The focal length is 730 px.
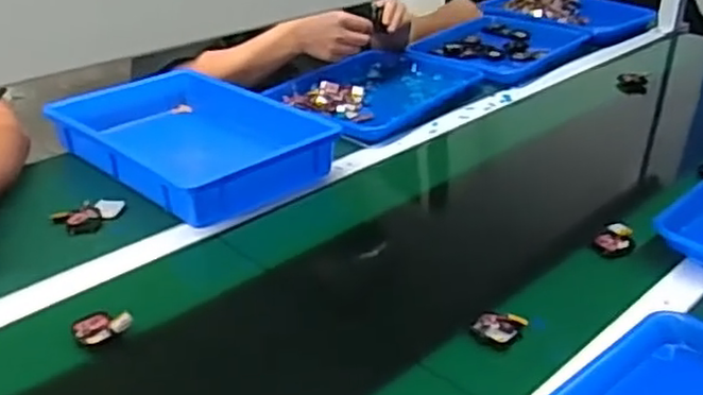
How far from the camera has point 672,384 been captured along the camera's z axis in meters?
0.66

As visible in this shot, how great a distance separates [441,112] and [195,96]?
1.259ft

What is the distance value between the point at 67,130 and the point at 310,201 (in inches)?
13.91

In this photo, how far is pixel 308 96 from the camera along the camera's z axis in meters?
1.13

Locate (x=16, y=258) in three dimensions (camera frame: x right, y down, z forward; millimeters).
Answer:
(-365, 66, 793)

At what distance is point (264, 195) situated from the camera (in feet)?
2.82

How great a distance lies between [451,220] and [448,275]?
0.18m

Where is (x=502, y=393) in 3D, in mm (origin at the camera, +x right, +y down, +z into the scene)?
(129, 167, 619)

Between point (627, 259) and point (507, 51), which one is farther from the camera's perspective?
point (507, 51)

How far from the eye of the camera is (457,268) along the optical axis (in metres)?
2.35

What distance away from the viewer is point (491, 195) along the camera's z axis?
7.138 ft

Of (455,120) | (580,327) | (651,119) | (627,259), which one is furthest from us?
(651,119)

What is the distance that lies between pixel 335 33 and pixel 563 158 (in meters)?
0.98

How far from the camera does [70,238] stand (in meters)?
0.82

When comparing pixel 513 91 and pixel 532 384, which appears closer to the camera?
pixel 532 384

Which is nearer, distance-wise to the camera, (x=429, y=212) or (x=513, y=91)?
(x=513, y=91)

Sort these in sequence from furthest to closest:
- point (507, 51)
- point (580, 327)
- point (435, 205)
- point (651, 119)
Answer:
1. point (435, 205)
2. point (651, 119)
3. point (507, 51)
4. point (580, 327)

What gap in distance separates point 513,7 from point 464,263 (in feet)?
3.15

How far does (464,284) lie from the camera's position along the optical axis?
231.1 cm

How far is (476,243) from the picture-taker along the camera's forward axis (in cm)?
226.2

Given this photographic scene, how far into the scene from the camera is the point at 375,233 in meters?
1.69

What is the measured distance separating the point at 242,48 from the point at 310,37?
120mm

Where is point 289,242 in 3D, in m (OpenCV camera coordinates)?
(-0.071, 0.052, 0.834)
